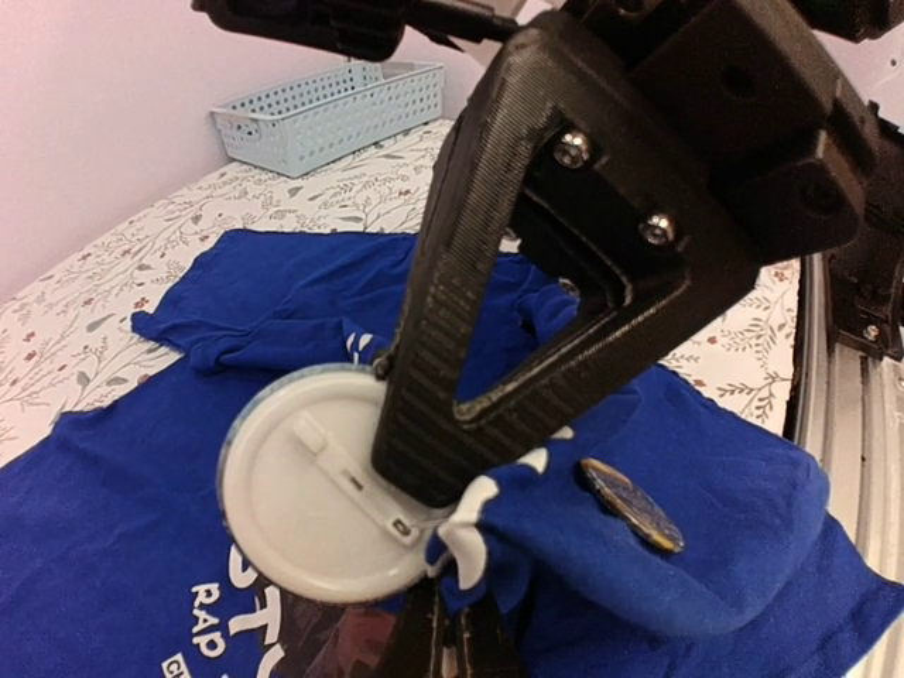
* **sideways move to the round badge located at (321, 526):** Left: 0.021 m
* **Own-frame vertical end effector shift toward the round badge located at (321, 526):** Up
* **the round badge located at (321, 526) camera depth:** 0.075 m
